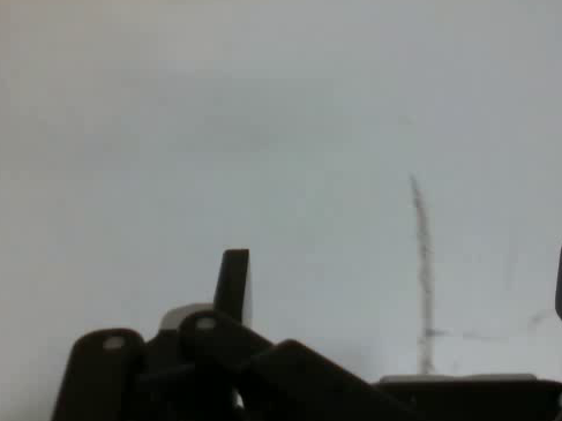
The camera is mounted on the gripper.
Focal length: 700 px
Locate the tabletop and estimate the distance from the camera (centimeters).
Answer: (265, 98), 32.4 centimetres
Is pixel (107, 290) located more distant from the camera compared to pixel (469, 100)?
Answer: no
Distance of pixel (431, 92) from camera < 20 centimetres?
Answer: no
